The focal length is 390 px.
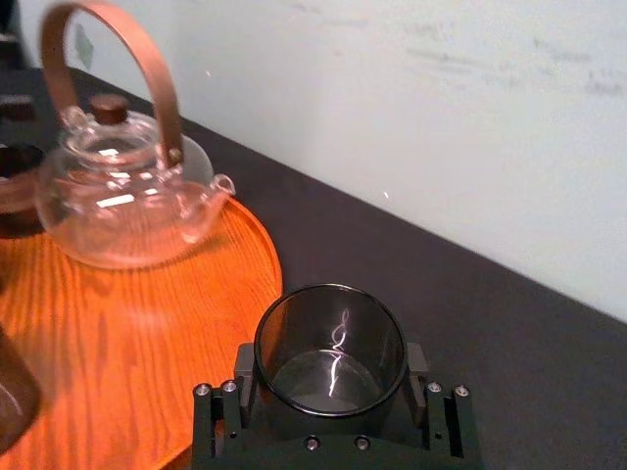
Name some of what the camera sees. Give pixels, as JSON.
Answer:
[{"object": "glass", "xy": [331, 343]}]

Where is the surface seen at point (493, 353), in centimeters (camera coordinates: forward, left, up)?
(28.5, -13.2, -8.4)

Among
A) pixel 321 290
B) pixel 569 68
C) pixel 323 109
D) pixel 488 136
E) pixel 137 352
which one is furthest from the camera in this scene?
pixel 323 109

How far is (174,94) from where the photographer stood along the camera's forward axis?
261mm

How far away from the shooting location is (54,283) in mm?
300

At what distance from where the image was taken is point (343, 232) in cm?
38.9

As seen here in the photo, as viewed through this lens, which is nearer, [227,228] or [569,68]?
[569,68]

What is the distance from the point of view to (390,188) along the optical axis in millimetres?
422

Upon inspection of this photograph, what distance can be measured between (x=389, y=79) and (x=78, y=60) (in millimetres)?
672

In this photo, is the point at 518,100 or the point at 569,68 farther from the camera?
the point at 518,100

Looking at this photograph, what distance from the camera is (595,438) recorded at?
24.0 centimetres

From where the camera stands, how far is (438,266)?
0.36 meters

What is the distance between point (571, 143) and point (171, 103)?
300 mm

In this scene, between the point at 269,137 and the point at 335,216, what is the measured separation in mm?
165

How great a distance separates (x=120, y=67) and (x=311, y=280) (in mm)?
566

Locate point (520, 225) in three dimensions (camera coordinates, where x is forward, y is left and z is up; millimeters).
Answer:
(352, -188, 14)

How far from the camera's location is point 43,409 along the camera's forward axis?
0.22 m

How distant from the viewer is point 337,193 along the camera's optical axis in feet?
1.47
